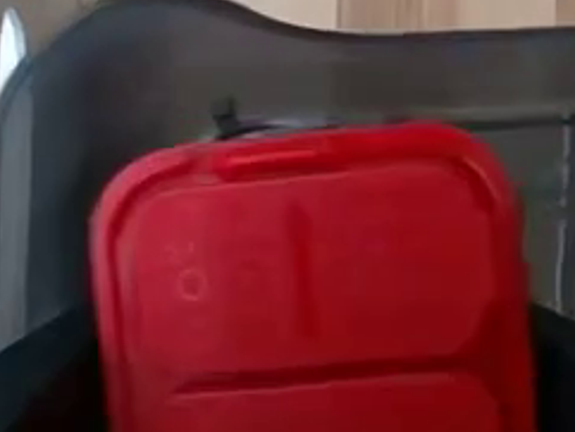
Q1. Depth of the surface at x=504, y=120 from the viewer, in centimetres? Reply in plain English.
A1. The camera sees the surface at x=504, y=120 at a depth of 17 centimetres.

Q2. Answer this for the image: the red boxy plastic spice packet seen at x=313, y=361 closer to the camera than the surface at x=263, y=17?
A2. Yes

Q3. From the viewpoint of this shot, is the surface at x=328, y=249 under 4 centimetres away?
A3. No

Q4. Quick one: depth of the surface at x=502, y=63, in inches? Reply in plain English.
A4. The z-distance from the camera to the surface at x=502, y=63 is 7 inches.

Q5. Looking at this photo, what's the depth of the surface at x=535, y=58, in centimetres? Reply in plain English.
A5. In camera coordinates, the surface at x=535, y=58 has a depth of 17 centimetres.

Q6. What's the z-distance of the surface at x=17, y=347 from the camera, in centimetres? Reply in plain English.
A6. The distance between the lens and the surface at x=17, y=347 is 8 centimetres.

